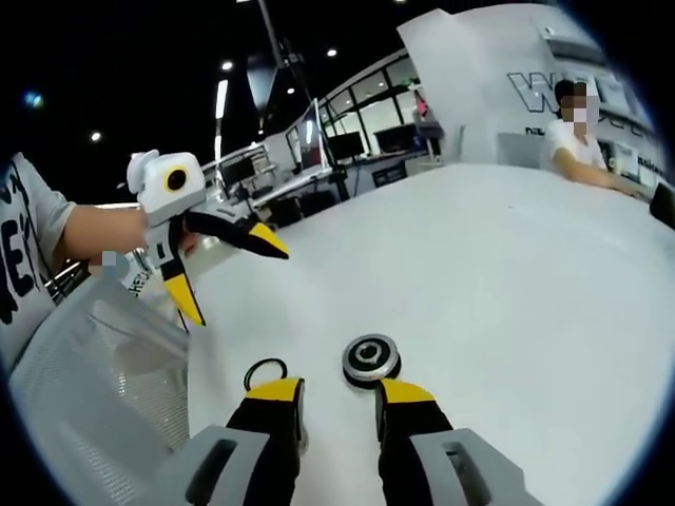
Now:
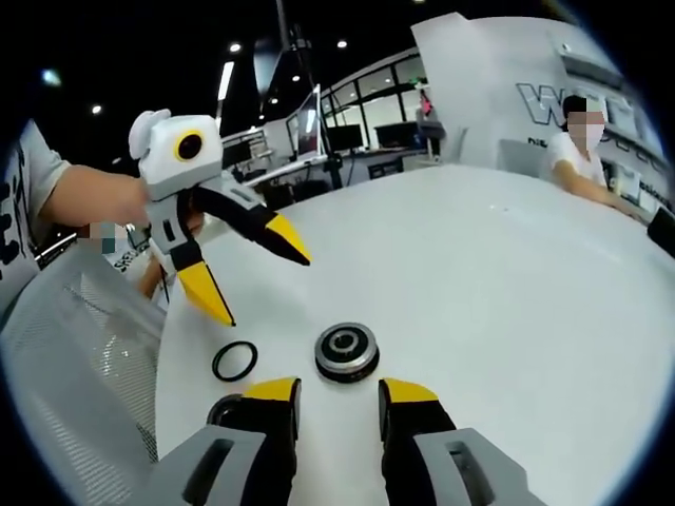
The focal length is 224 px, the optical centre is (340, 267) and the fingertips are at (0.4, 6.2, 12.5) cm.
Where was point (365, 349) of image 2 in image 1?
[388, 358]
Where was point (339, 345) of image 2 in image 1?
[364, 355]
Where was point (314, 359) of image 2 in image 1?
[342, 370]
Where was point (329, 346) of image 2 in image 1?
[355, 357]
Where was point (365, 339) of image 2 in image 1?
[387, 349]
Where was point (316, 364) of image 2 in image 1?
[344, 373]
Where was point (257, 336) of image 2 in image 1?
[284, 353]
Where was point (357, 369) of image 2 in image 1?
[382, 376]
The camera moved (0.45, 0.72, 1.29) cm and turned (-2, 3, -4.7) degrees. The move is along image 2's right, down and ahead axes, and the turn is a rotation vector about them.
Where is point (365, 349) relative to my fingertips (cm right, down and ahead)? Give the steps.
In image 1: (388, 358)
Lens distortion: small
With the camera's turn undone = (388, 358) rotated by (2, -3, 4.7) degrees = (368, 351)
Disparity in x = 368 − 365 = 3 px, too small to triangulate
Depth ≈ 13.3 cm
Right of the camera ≈ 1.6 cm
Down from the camera ≈ 5.1 cm
From the fingertips = (right, down, depth) − fingertips = (1.6, 5.1, 13.3) − (0.4, 6.2, 12.5) = (1.2, -1.1, 0.8) cm
If I closed now, would that point be between the fingertips? maybe
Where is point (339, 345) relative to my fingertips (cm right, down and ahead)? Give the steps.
In image 1: (364, 355)
Lens distortion: small
With the camera's turn undone = (364, 355) rotated by (2, -3, 4.7) degrees = (345, 347)
Disparity in x = 345 − 339 = 6 px, too small to triangulate
Depth ≈ 13.9 cm
Right of the camera ≈ -0.1 cm
Down from the camera ≈ 5.0 cm
From the fingertips = (right, down, depth) − fingertips = (-0.1, 5.0, 13.9) − (0.4, 6.2, 12.5) = (-0.5, -1.2, 1.4) cm
If I closed now, would that point be between the fingertips? maybe
